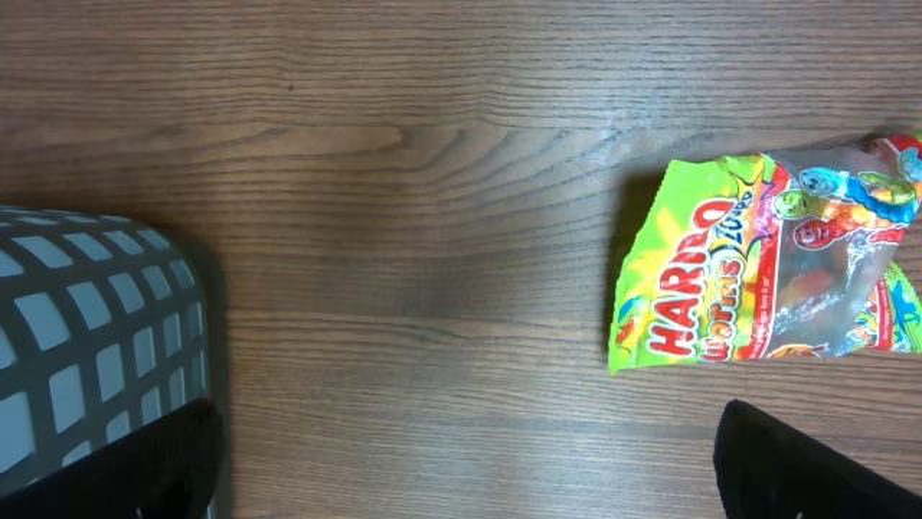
**How far must the fingertips go to be at the grey lattice plastic basket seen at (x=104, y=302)?
1: 0.13 m
2: 0.28 m
3: 0.09 m
4: 0.19 m**
4

